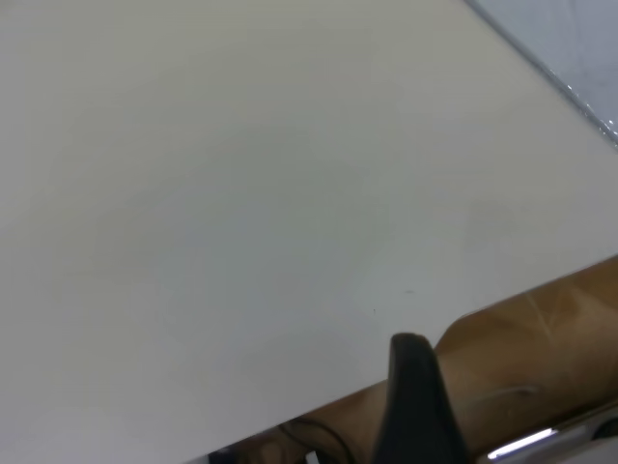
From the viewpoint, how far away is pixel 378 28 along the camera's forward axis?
1.897 feet

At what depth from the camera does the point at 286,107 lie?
565 mm

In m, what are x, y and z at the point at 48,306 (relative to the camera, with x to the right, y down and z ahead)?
(-0.237, 0.060, 0.531)

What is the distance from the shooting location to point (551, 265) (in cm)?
51.3

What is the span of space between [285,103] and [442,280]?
22.3cm

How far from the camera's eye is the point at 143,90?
0.578 m

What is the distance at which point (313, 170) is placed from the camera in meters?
0.549

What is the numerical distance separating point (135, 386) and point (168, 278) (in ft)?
0.312

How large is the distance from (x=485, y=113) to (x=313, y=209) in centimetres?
18.3

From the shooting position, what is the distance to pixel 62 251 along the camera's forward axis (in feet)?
1.781

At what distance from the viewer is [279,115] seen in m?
0.564

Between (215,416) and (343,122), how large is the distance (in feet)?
0.943

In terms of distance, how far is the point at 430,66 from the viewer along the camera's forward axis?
1.857ft

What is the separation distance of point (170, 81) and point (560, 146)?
0.371 metres

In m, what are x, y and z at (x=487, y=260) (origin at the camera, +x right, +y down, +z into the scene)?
(0.149, 0.019, 0.517)

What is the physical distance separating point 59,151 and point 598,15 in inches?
20.79

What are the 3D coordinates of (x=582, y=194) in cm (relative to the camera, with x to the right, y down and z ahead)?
(23.6, -3.9, 52.8)

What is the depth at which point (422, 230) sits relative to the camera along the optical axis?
0.528 metres
